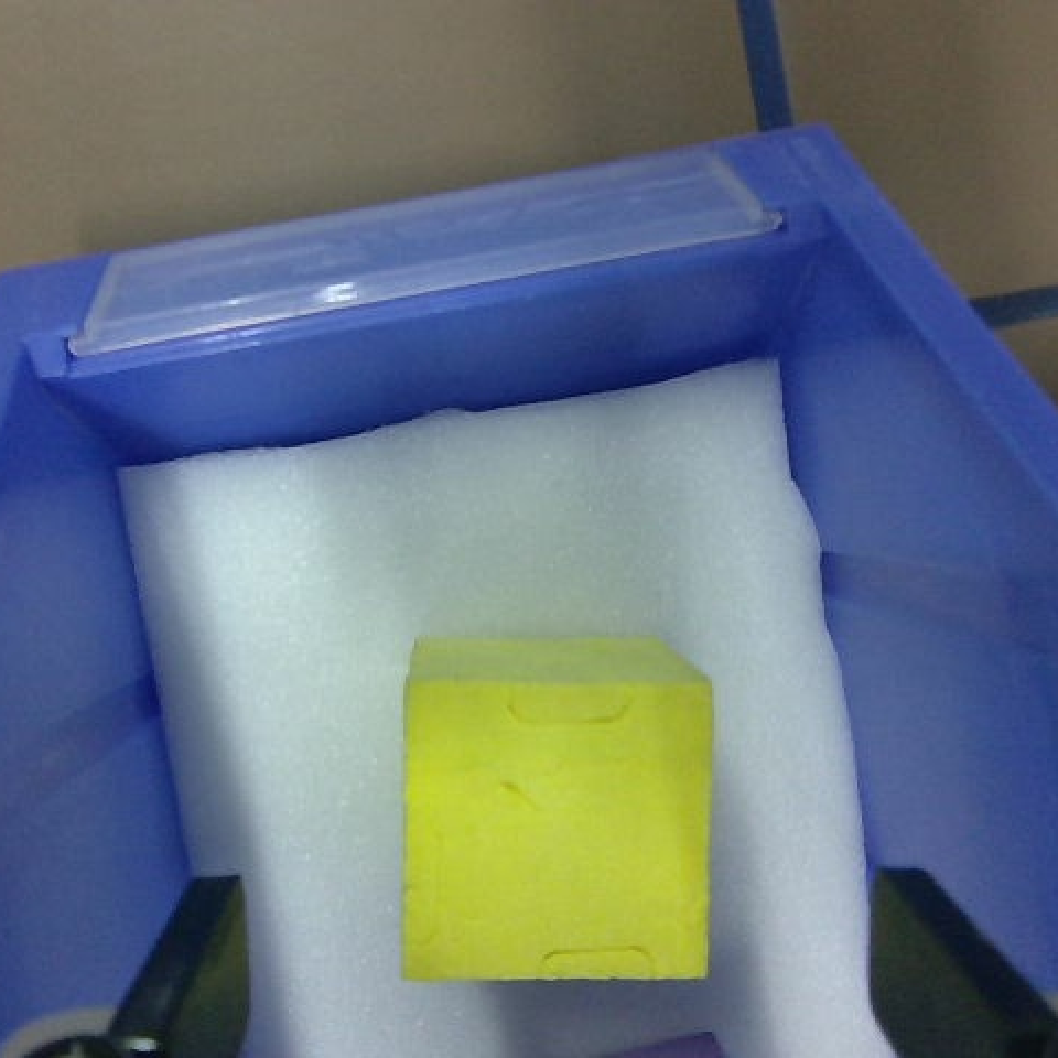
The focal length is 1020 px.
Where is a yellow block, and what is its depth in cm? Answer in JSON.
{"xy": [556, 750], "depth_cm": 19.8}
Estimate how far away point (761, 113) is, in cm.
28.5
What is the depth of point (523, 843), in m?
0.20
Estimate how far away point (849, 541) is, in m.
0.24
